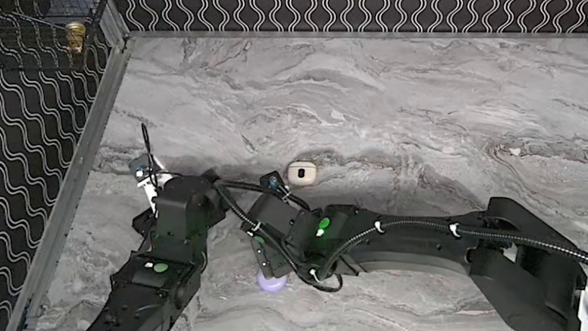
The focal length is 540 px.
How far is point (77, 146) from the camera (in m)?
1.104
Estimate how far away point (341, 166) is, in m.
1.015
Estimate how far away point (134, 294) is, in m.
0.587
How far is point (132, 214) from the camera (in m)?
0.961
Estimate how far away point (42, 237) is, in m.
0.978
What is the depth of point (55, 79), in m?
1.014
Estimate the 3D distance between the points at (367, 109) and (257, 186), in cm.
35.4
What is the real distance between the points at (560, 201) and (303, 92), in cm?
53.9
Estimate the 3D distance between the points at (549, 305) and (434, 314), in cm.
37.0
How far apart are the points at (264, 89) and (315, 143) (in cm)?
17.3
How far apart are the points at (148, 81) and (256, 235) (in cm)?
57.6
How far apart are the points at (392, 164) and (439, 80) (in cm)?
23.9
